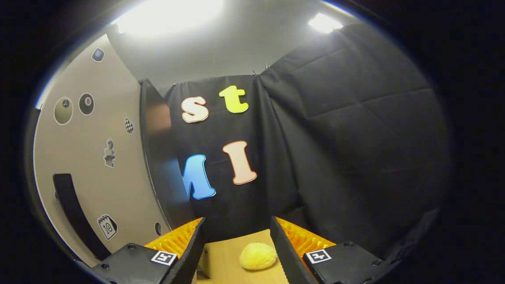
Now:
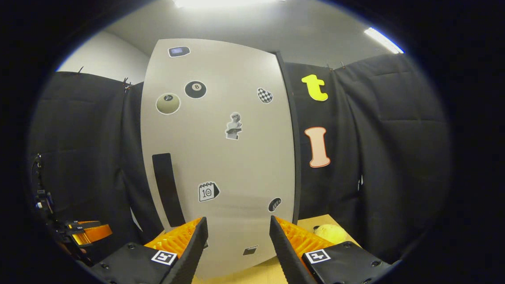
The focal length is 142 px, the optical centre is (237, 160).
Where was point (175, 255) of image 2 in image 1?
on the gripper
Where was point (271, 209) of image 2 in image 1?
hidden
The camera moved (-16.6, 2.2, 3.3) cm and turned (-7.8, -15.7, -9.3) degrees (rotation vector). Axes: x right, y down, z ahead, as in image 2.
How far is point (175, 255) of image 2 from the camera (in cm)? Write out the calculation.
Match in image 1: it moves with the camera, so can't triangulate
Depth ~ 6.2 cm
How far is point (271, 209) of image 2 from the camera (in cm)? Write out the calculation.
Match in image 1: hidden, so can't triangulate
Depth ~ 34.7 cm
